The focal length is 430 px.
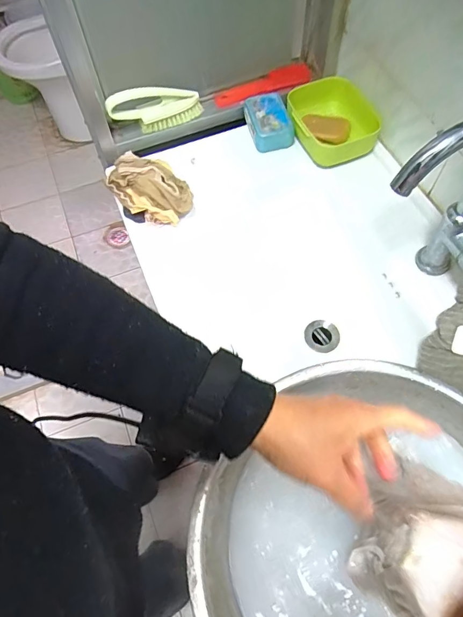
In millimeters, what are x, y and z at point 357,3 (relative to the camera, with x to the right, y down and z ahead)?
(205, -498, 698)

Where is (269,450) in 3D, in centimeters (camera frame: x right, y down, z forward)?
(2.7, 9.8, 29.7)

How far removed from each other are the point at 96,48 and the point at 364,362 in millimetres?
624

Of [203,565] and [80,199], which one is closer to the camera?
[203,565]

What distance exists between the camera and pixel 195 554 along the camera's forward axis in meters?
0.403

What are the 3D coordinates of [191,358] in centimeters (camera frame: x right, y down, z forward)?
(-2.8, 3.5, 29.8)

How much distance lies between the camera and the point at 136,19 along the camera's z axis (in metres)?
0.669

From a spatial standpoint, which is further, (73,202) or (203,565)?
(73,202)

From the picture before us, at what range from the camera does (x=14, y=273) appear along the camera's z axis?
0.863 ft

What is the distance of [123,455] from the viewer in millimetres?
819

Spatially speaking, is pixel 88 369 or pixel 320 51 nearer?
pixel 88 369

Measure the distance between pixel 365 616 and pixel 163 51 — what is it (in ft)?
2.763

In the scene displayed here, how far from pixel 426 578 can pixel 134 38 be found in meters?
0.785

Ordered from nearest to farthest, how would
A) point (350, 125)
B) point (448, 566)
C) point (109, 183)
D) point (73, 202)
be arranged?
1. point (448, 566)
2. point (109, 183)
3. point (350, 125)
4. point (73, 202)

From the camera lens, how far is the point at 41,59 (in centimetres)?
164.2

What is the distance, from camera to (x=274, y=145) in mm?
774

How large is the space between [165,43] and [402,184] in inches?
20.42

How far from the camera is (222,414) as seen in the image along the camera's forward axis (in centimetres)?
29.4

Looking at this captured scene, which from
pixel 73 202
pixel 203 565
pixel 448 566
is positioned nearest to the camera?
pixel 448 566

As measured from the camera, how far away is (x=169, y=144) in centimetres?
80.3

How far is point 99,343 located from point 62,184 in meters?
1.822

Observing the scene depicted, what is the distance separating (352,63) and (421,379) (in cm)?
59.2

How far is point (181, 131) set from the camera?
0.801 meters
